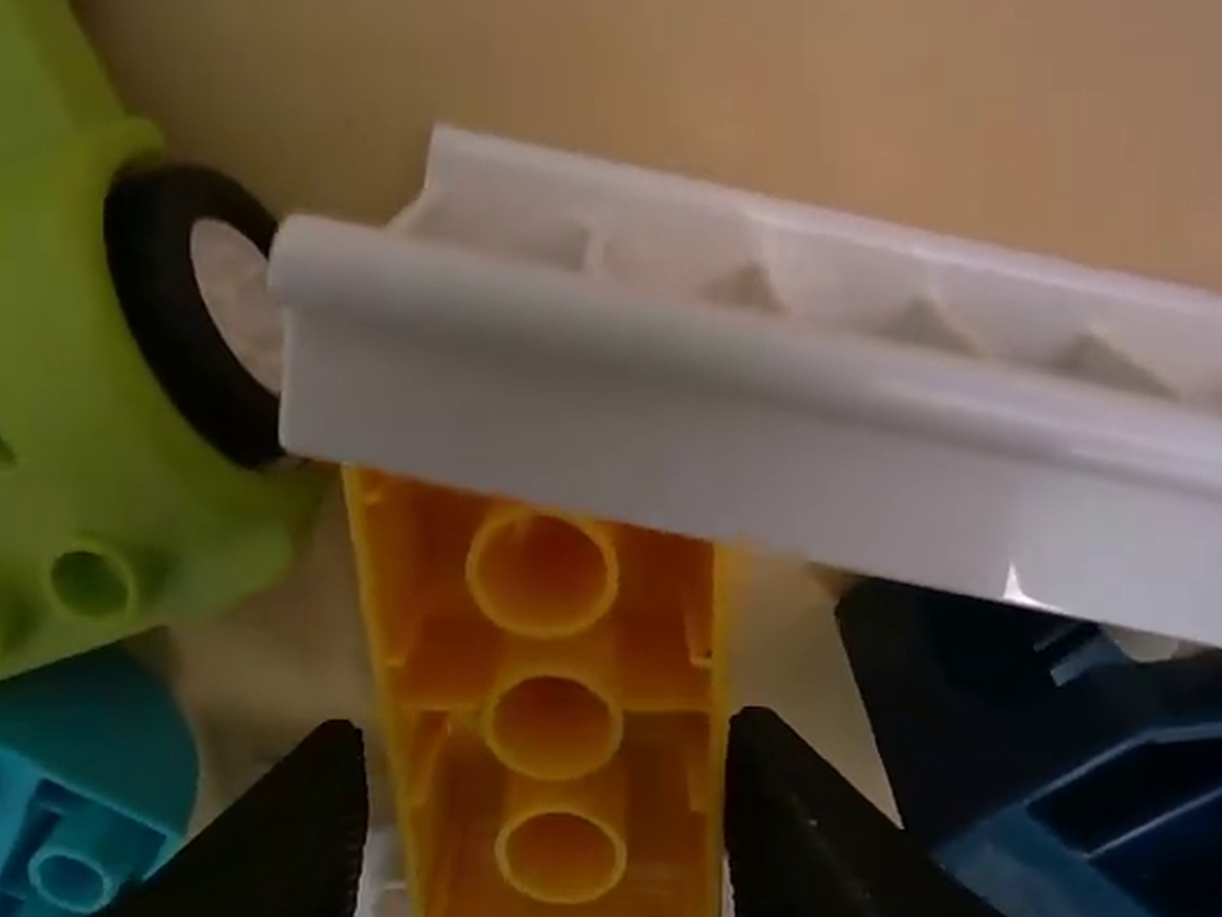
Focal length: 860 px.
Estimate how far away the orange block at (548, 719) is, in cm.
8.1
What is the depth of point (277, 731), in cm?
11.3
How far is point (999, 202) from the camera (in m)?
0.083
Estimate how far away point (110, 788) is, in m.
0.092
